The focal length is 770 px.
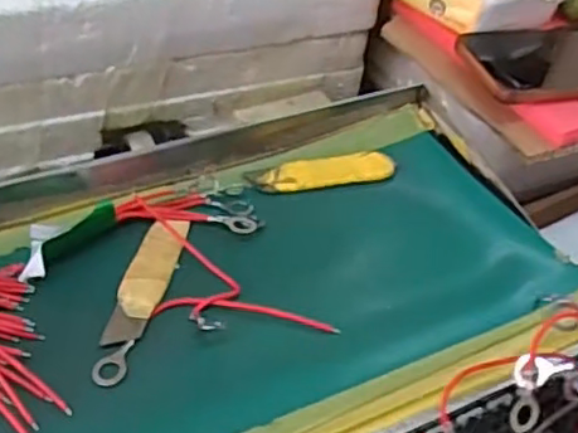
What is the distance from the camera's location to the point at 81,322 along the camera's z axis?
14.75 inches

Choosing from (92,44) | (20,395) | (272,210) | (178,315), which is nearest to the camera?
(20,395)

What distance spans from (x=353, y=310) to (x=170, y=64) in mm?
265

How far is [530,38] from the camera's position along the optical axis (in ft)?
2.068

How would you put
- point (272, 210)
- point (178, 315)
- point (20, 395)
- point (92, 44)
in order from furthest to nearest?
point (92, 44) → point (272, 210) → point (178, 315) → point (20, 395)

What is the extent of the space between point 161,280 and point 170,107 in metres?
0.230

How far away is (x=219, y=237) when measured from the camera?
42.9cm

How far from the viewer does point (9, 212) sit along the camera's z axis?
1.364 ft

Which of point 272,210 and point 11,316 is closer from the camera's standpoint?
point 11,316

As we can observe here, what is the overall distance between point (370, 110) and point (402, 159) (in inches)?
1.74

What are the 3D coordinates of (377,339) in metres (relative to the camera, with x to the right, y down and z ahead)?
(0.045, 0.062, 0.394)

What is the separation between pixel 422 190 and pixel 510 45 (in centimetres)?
19.9

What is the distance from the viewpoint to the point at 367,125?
1.678 ft

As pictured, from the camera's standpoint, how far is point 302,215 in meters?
0.454

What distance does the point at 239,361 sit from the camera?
14.79 inches

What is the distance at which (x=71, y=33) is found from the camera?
515 millimetres

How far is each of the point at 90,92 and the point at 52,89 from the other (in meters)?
0.027

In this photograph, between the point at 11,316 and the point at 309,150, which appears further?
the point at 309,150

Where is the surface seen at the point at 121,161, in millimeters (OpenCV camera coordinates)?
(-98, -32, 448)

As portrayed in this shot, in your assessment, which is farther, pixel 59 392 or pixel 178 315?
pixel 178 315

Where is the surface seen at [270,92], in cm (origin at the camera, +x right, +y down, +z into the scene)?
(-1.6, -10.2, 63.5)

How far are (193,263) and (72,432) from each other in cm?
11.3

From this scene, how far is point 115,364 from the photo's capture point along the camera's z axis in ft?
1.180
